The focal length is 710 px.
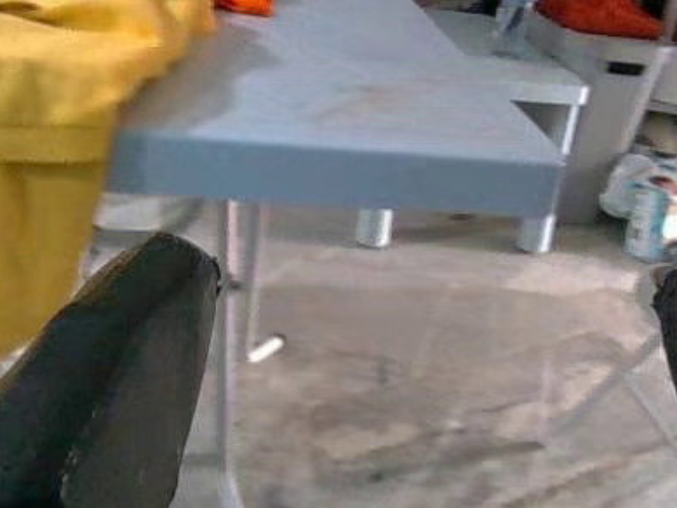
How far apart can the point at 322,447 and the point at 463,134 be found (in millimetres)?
744

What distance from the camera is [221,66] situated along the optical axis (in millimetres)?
515

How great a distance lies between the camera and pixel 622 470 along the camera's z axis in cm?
112.5

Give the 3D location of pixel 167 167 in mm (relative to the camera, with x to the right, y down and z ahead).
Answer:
(-96, -49, 405)

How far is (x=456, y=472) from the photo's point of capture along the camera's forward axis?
3.580 ft

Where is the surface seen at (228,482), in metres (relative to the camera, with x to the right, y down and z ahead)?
(-0.136, 0.287, 0.896)

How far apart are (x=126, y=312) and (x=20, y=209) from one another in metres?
0.34

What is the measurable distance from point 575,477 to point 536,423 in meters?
0.11

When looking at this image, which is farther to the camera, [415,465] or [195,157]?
[415,465]

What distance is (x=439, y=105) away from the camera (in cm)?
51.6

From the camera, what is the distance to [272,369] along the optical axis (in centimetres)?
123.1

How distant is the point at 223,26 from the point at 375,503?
0.72 meters

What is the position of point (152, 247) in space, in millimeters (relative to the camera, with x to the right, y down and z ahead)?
(-24, -1, 94)

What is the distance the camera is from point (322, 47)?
596 mm

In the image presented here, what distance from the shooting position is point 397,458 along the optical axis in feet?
3.61

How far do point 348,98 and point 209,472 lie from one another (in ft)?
2.34

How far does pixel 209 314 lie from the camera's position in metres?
0.10

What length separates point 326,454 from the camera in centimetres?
109.0

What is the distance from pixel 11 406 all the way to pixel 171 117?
0.38 m

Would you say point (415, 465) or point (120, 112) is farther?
point (415, 465)
